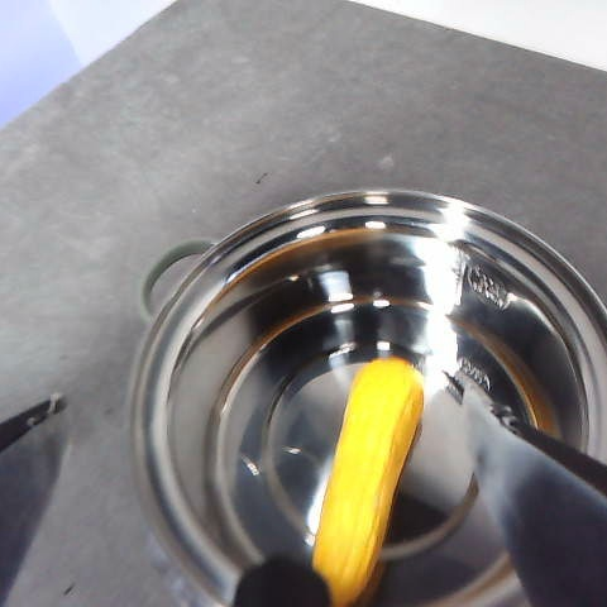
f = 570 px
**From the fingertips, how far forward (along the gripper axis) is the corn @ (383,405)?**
~0.150 meters

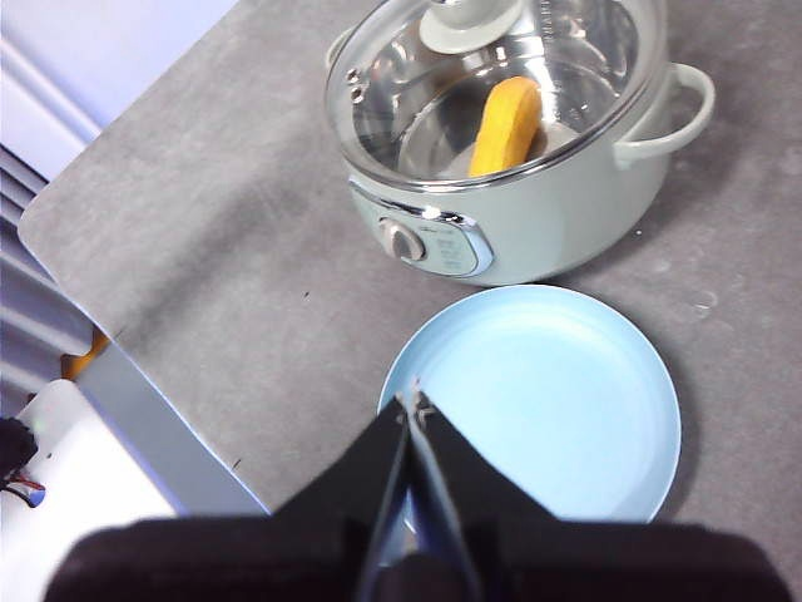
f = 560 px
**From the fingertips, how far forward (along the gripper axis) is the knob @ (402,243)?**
~0.269 meters

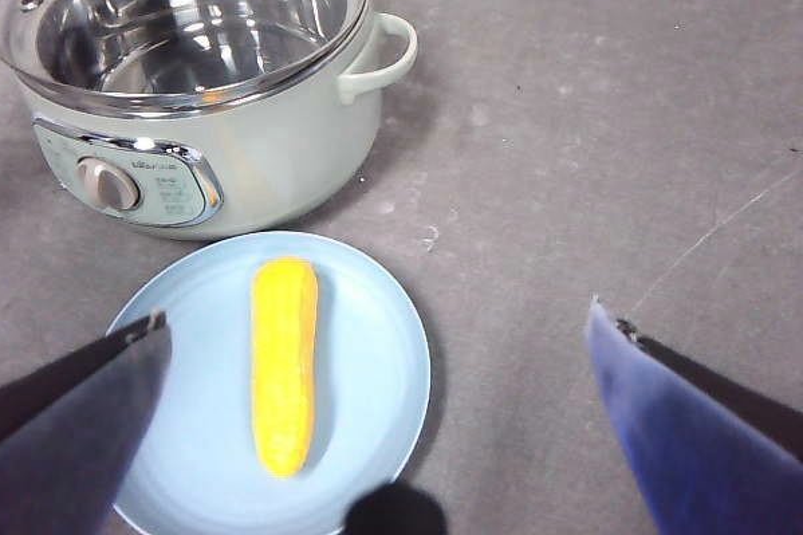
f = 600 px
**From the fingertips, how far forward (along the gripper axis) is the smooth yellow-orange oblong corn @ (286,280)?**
~0.216 meters

